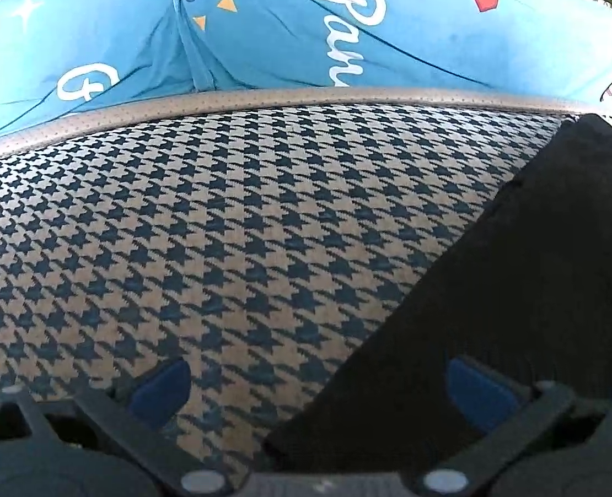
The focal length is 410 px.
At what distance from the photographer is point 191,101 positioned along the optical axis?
1.278ft

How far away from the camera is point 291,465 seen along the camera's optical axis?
0.493 ft

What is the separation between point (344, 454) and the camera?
15.3 cm

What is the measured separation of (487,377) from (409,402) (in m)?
0.075

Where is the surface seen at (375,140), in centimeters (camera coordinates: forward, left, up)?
(34.3, -5.9, 9.3)

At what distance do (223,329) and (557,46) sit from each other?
1.780 feet

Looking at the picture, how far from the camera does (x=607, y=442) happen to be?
0.057 metres

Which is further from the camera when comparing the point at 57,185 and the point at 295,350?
the point at 57,185

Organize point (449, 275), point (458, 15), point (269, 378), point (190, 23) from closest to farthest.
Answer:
point (269, 378), point (449, 275), point (190, 23), point (458, 15)

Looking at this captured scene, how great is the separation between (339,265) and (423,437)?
0.373 ft

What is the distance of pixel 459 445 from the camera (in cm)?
15.4

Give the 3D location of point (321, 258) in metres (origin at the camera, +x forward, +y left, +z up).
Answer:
(0.245, -0.009, -0.006)

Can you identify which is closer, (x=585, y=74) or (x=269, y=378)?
(x=269, y=378)

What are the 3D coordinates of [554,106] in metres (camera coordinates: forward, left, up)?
(0.443, -0.321, 0.190)

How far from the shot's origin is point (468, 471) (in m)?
0.059

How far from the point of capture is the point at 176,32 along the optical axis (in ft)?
1.208

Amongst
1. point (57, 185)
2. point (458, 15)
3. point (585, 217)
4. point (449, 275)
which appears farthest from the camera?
point (458, 15)

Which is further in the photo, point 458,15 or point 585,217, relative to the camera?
point 458,15

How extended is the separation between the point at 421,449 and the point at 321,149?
0.245 meters

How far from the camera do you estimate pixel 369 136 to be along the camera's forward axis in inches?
13.66

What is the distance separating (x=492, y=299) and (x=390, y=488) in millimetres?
180

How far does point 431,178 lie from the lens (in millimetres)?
307

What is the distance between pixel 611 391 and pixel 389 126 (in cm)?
28.6
